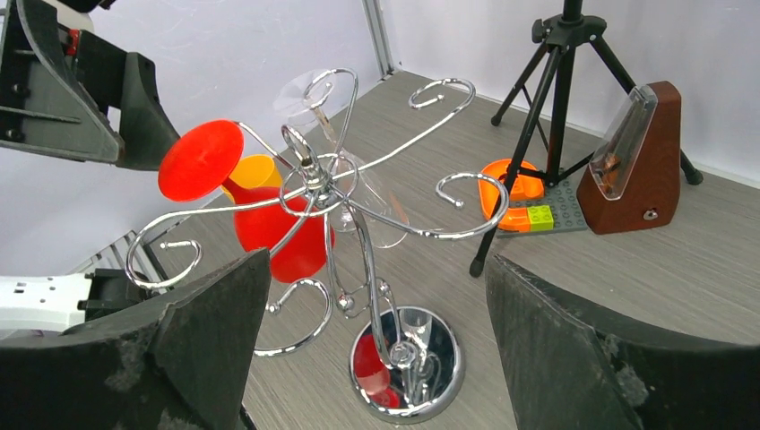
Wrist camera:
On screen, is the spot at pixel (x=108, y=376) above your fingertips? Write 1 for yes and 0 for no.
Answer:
0.
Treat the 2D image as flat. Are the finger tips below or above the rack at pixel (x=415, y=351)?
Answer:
Above.
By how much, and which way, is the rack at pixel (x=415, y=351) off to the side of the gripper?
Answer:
Right by 4.4 cm.
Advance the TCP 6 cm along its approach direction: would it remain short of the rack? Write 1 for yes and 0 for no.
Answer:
1
